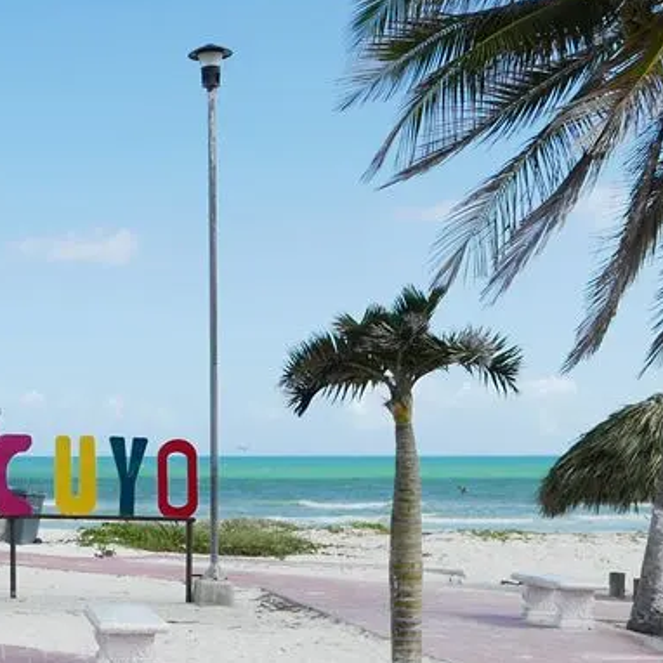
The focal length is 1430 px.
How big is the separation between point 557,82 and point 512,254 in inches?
79.6

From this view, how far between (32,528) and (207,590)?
35.2 feet

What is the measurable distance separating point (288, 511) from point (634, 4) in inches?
1915

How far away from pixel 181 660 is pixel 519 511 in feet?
179

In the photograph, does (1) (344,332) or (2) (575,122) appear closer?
(1) (344,332)

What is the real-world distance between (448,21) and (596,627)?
7.01m

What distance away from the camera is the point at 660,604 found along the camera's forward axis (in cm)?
1560

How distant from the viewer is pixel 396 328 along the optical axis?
1090 centimetres

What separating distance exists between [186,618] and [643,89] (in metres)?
7.36

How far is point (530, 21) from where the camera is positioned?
15834 millimetres

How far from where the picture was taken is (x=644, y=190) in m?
17.2

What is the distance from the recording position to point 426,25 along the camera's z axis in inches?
647

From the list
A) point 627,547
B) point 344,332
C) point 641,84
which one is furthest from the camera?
point 627,547

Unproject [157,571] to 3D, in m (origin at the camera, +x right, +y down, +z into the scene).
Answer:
(-2.62, 3.61, 21.39)

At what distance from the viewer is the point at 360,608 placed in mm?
16978

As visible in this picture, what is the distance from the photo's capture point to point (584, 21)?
1626cm

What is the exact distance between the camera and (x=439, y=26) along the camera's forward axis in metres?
16.4

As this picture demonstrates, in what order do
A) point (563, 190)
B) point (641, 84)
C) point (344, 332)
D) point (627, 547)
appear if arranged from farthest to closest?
point (627, 547) → point (563, 190) → point (641, 84) → point (344, 332)

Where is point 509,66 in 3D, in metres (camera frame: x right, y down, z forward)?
(2.04, -3.04, 16.66)

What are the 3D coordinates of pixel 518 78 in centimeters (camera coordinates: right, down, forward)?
(213, -289, 1660)

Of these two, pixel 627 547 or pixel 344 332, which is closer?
pixel 344 332

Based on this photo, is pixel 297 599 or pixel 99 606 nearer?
pixel 99 606

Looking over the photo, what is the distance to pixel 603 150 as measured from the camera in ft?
51.9
